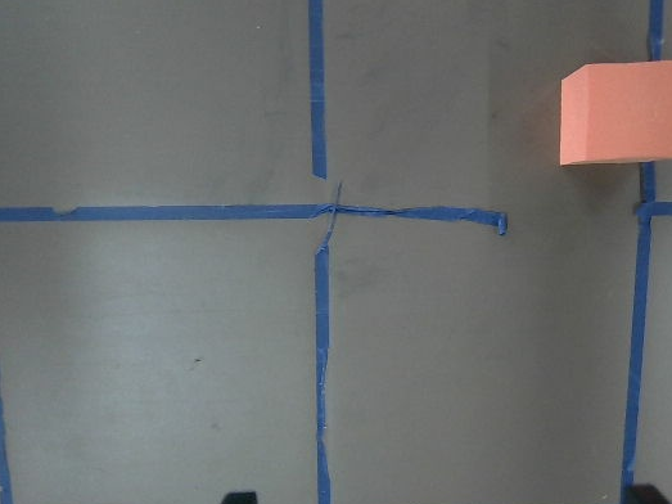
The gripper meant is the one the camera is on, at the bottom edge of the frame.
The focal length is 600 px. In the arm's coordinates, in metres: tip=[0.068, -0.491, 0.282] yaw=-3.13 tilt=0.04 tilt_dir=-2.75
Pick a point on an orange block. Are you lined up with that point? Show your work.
Orange block: at (623, 112)
Where the gripper would land: (396, 332)
Gap right in the image ≈ 0.140 m
Gap up in the image ≈ 0.144 m
Image right, in the arm's axes = (cos(yaw), sin(yaw)) = (cos(-3.13), sin(-3.13)) = (-1.000, -0.012)
Image up, in the arm's axes = (-sin(yaw), cos(yaw)) = (0.012, -1.000)
Move = gap right * image right + gap up * image up = 0.140 * (-1.000, -0.012) + 0.144 * (0.012, -1.000) = (-0.138, -0.146) m
New position = tip + move = (0.068, -0.491) + (-0.138, -0.146) = (-0.070, -0.637) m
Distance to move = sqrt((-0.138)^2 + (-0.146)^2) = 0.201 m
Lined up (within 0.02 m)? 0.201 >= 0.02, so no
